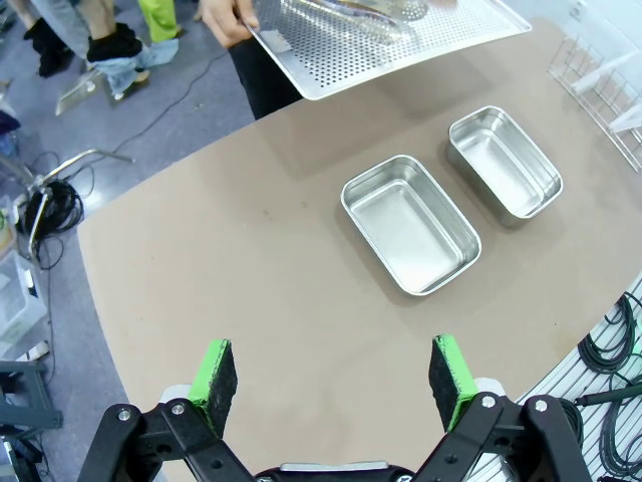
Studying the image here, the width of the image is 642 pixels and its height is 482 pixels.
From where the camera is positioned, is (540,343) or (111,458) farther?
(540,343)

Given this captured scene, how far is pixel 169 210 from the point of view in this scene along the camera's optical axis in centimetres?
55.0

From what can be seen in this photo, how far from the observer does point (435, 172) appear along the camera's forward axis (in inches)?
21.48

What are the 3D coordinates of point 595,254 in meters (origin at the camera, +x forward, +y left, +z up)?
(0.483, -0.455, -0.014)

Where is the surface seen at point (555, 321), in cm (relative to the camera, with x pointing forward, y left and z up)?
(45.5, -34.8, -11.2)

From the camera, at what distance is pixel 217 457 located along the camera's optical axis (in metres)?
0.08

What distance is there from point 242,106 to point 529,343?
65.75 inches

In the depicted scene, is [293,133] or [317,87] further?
[293,133]

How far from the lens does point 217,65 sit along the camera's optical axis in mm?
1839

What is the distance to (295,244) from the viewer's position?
518 millimetres

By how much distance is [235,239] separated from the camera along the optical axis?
1.726 ft

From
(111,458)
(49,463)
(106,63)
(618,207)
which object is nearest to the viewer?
(111,458)

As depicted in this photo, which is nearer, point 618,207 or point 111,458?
point 111,458

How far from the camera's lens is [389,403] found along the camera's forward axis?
43.8cm

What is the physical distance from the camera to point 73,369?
128.6 cm

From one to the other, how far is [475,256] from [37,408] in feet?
5.56

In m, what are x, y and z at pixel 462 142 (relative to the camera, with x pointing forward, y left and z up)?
(0.562, -0.238, 0.174)

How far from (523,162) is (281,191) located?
15.83 inches

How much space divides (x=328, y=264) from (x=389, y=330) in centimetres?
12.4

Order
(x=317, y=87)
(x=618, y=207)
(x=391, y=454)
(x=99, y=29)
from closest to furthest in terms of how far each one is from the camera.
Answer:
(x=317, y=87)
(x=391, y=454)
(x=618, y=207)
(x=99, y=29)

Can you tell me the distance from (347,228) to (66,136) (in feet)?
6.88

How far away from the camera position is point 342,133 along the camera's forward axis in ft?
1.90

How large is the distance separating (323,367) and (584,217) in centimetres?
49.2
